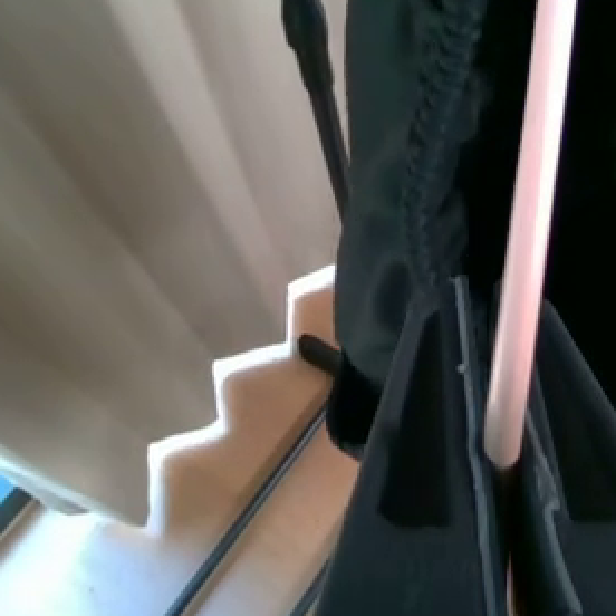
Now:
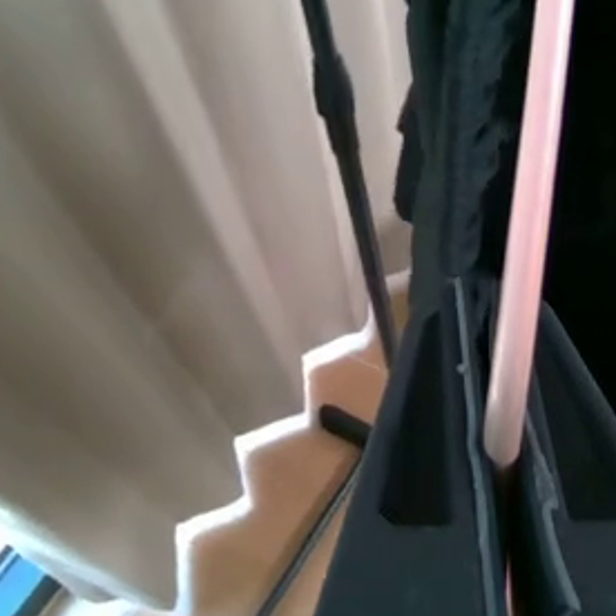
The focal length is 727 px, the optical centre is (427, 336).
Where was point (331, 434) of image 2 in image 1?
[310, 364]
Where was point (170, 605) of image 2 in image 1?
[141, 522]
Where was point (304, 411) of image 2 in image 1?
[285, 340]
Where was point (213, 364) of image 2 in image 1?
[189, 290]
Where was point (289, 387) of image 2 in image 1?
[270, 318]
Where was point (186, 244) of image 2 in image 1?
[160, 167]
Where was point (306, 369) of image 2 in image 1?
[290, 298]
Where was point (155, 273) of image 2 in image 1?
[127, 195]
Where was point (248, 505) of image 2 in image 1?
[223, 429]
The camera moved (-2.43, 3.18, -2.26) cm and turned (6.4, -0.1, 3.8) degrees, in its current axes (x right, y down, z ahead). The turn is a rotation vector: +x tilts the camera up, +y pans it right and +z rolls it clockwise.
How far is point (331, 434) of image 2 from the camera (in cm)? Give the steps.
Match in image 1: (310, 364)
Lens distortion: small
With the camera's turn undone = (310, 364) rotated by (-6.4, 0.1, -3.8) degrees = (315, 454)
Shift in y = 454 - 434 = 20 px
Pixels from centre = 454 - 336 = 118 px
Depth = (focal length * move down - pixels from centre * move ahead) / shift = (727 * 3.18 - 118 * (-2.26)) / 20 = (2311.86 - (-266.68)) / 20 = 2578.54 / 20 = 128.9 cm
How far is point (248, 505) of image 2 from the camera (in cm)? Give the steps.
Match in image 1: (223, 429)
Lens distortion: small
With the camera's turn undone = (223, 429) rotated by (-6.4, 0.1, -3.8) degrees = (229, 527)
Shift in y = 527 - 505 = 22 px
Pixels from centre = 527 - 336 = 191 px
Depth = (focal length * move down - pixels from centre * move ahead) / shift = (727 * 3.18 - 191 * (-2.26)) / 22 = (2311.86 - (-431.66)) / 22 = 2743.52 / 22 = 124.7 cm
